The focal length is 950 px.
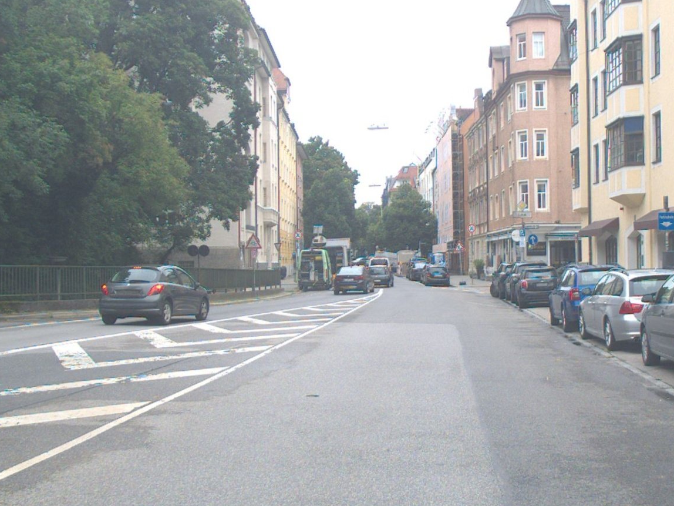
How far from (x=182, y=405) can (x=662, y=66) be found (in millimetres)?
30166

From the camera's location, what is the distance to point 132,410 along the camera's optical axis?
9898 mm

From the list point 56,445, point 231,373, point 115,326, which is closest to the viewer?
point 56,445

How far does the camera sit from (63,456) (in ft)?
24.8

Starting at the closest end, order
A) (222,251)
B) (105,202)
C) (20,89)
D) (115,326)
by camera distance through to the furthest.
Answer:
(115,326), (20,89), (105,202), (222,251)

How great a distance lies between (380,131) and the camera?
61441 mm

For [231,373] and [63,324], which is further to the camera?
[63,324]

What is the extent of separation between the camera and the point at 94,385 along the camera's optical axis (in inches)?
475

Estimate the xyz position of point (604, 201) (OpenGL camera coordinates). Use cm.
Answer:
(1295, 239, -4528)

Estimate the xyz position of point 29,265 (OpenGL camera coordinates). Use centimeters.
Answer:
(-1164, -47, -3664)

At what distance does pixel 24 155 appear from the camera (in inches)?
1074

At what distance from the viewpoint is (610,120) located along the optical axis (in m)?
40.6

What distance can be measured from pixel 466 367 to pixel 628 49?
30.4m

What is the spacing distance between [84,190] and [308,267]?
26.6 m

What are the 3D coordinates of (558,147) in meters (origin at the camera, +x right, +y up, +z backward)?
(15.54, 7.06, -65.77)

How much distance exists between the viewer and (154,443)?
803 cm

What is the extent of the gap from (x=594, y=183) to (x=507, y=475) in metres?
42.4

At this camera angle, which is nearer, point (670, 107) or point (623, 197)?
point (670, 107)

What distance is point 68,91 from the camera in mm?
30681

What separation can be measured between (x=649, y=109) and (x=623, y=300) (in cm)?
2310

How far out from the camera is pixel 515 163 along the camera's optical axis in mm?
66335

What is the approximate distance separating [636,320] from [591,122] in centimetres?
3325

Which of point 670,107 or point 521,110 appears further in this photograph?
point 521,110
